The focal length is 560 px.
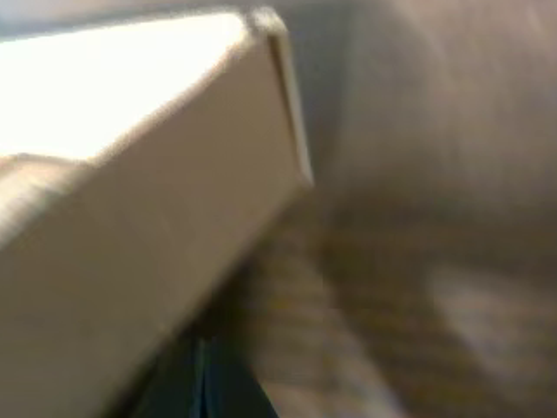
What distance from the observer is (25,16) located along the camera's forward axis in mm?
241

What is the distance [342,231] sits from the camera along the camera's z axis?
5.52 inches

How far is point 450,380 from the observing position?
121 mm

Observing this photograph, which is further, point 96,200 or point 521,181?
point 521,181

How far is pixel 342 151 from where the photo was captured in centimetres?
14.5

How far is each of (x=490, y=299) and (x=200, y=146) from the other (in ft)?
0.219

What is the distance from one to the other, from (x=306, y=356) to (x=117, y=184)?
0.234ft

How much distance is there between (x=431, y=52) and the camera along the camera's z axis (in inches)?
5.51

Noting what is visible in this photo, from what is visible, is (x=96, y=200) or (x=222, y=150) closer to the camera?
(x=96, y=200)

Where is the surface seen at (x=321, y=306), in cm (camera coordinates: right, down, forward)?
(1.0, 2.3, 13.8)

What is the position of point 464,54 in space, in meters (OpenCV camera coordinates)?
(0.043, -0.036, 0.136)

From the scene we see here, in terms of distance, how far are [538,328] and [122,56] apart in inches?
4.28

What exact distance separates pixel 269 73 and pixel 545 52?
0.201 ft

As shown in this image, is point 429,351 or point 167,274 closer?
point 167,274

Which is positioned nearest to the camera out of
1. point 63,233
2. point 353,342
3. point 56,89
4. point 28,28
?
point 63,233

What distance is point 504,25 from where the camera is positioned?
5.23 inches

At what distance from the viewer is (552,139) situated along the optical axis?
0.401 ft

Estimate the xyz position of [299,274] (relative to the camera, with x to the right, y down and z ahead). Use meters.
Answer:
(0.005, 0.016, 0.143)

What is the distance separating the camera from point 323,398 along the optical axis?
13.2 centimetres

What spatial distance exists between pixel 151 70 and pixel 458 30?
7.4 cm

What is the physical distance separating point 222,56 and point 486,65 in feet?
0.212

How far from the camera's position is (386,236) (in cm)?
13.5

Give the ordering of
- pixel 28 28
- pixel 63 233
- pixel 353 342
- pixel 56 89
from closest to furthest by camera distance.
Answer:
pixel 63 233
pixel 353 342
pixel 56 89
pixel 28 28
